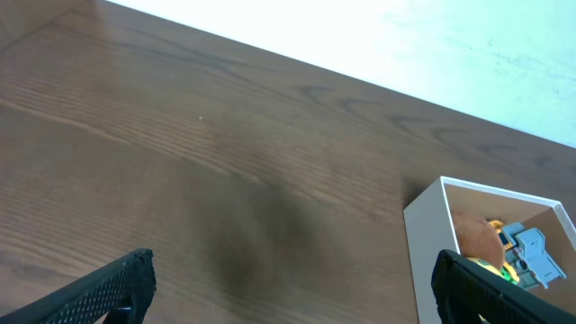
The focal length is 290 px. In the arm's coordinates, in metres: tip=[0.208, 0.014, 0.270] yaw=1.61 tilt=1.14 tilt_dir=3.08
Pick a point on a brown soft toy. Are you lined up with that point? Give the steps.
Brown soft toy: at (477, 235)
Where the gripper would land if lowered vertically: below the picture
Error right in the picture ~ 0.282 m
Error up in the picture ~ 0.122 m
Picture right, in the arm's axes = (cos(yaw), sin(yaw)) = (cos(1.61), sin(1.61)) = (-0.039, 0.999)
Picture up, in the arm's axes = (-sin(yaw), cos(yaw)) = (-0.999, -0.039)
Move = error right * picture right + error up * picture up = 0.282 * (-0.039, 0.999) + 0.122 * (-0.999, -0.039) = (-0.133, 0.277) m
New position = tip + move = (0.208, 0.014) + (-0.133, 0.277) = (0.075, 0.291) m
Length of the move = sqrt((-0.133)**2 + 0.277**2) = 0.307 m
Lined up (within 0.02 m)? 0.307 >= 0.02, so no
